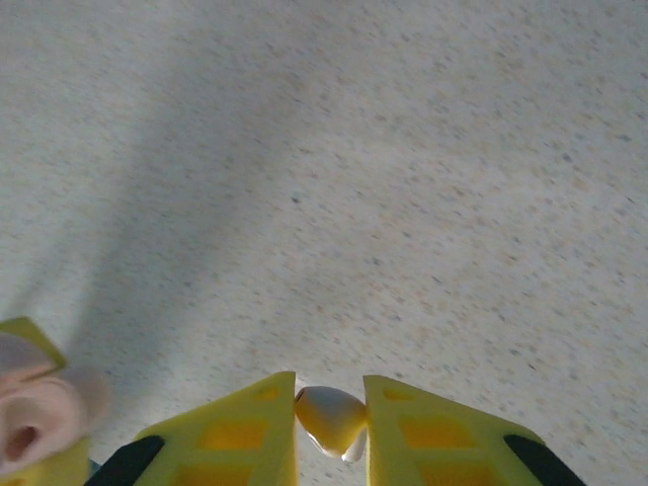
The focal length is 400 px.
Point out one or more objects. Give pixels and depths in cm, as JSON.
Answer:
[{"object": "pale earbud", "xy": [329, 417], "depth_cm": 8.5}]

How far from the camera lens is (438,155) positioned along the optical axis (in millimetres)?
243

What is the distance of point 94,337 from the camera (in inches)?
14.15

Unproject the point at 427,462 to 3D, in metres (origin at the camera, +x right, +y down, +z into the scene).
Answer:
(0.015, 0.031, 0.057)

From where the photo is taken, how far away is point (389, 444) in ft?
0.200

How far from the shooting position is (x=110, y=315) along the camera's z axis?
0.351 metres

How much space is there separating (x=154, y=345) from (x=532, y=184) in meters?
0.307

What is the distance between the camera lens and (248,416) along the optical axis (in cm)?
7.0

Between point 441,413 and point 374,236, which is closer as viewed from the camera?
point 441,413

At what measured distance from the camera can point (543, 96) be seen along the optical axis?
0.221m

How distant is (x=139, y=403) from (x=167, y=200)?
0.579 ft

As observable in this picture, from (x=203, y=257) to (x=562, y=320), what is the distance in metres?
0.249

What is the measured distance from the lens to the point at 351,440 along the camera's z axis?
0.085 m

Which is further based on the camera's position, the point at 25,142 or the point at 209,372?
the point at 25,142

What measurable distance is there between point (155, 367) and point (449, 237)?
0.852 ft

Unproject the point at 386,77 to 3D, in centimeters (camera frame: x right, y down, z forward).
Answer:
(3.9, -11.0, 25.5)

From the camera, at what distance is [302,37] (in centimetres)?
27.7
